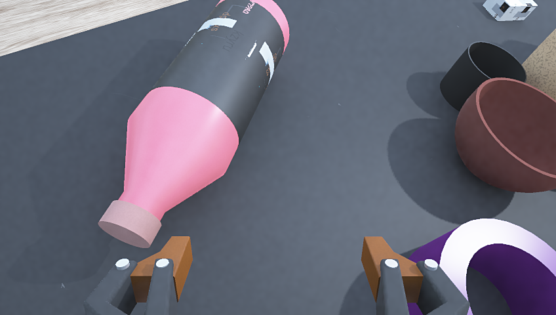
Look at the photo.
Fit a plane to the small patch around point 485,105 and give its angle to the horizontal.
~69 deg.
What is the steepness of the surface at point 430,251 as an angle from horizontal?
~89 deg.
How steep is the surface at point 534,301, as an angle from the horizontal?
~90 deg.
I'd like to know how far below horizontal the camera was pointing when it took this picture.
~55 deg.
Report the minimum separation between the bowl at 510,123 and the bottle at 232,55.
~16.6 centimetres.
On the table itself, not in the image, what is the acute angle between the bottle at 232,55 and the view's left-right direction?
~72 deg.
